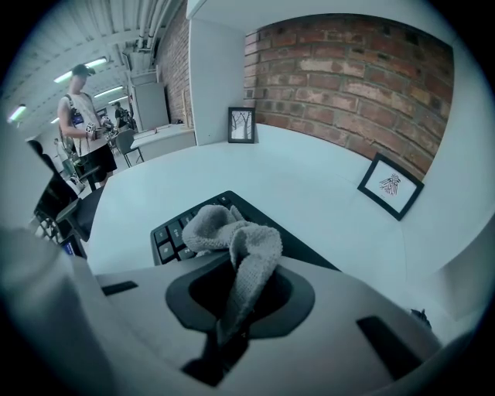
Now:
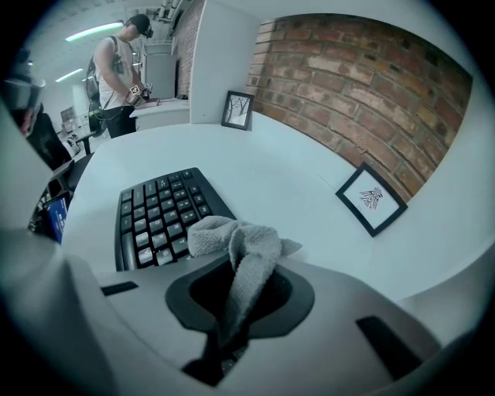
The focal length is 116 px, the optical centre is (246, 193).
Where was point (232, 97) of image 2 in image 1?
[233, 112]
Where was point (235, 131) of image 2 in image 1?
[243, 145]
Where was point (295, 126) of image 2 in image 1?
[300, 130]
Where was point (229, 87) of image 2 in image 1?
[228, 103]
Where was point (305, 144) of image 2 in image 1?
[317, 146]
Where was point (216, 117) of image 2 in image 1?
[221, 135]
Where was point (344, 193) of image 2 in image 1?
[365, 186]
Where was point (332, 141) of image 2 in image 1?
[341, 138]
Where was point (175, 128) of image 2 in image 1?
[184, 153]
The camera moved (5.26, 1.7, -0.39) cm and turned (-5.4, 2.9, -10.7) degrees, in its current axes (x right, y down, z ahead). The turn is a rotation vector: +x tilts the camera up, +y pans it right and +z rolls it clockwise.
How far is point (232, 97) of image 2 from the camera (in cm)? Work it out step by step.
In image 1: (233, 112)
Lens distortion: too large to triangulate
Estimated depth ≈ 41.0 cm
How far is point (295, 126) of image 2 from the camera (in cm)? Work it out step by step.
In image 1: (300, 130)
Lens distortion: too large to triangulate
Estimated depth ≈ 40.2 cm
